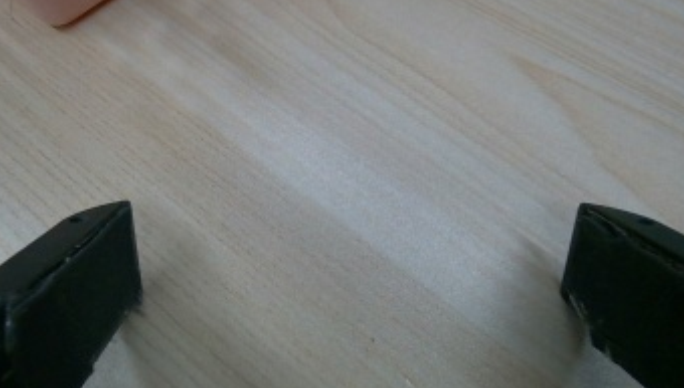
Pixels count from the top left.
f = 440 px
Is it the case that the surface at (316, 308) is closer to the camera than the surface at (353, 97)? Return a boolean.
=> True
Between the surface at (294, 125) and the surface at (270, 330), which is nearer the lens?
=> The surface at (270, 330)
Depth to the surface at (540, 234), please. Give it in centimetres.
=> About 11.2 centimeters
Where along the depth axis is the surface at (292, 91), counting from the camera in centimetres?
=> About 12.5 centimeters
